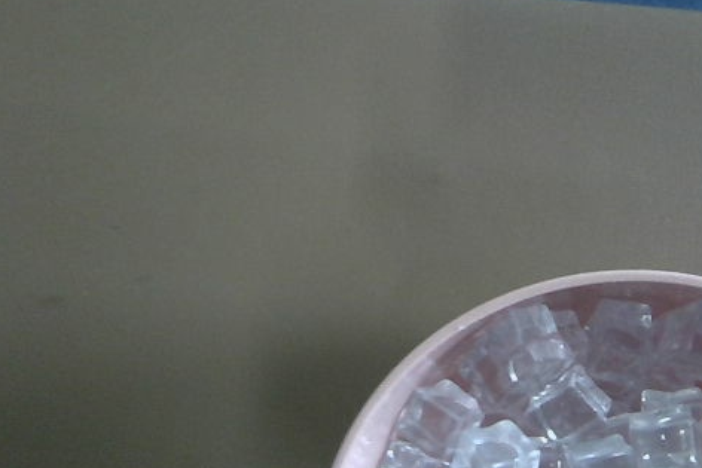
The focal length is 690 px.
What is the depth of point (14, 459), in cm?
33.9
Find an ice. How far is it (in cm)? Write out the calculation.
Pixel: (439, 410)
Edges: (419, 447), (459, 388)
Size in pixels = √((459 - 419)² + (447 - 388)²) = 71 px
Actual size ≈ 2.6 cm
Distance = focal length × actual size / size in pixels = 690 × 2.6 / 71 = 25.3 cm
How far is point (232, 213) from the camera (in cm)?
32.5
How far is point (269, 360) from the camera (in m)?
0.324
